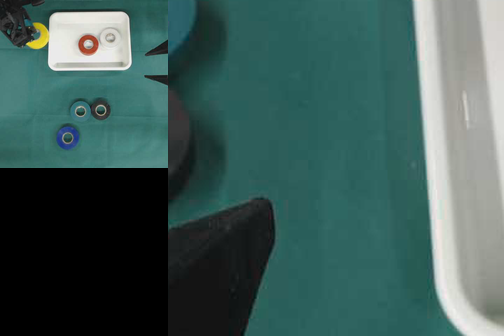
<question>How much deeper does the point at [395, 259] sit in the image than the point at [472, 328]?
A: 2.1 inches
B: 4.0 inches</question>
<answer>A</answer>
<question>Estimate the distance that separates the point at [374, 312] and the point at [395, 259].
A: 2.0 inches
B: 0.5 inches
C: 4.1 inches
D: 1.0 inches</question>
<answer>D</answer>
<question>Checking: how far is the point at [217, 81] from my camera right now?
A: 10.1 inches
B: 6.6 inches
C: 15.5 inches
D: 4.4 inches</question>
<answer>C</answer>
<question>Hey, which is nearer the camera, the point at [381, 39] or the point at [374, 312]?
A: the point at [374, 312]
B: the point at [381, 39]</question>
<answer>A</answer>
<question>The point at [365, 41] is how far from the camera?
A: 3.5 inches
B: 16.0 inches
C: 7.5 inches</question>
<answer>B</answer>
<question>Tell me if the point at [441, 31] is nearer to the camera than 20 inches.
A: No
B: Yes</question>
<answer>B</answer>
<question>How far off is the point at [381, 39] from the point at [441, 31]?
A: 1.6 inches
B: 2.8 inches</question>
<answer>A</answer>
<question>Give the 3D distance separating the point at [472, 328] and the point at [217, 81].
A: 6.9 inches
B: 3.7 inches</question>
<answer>A</answer>
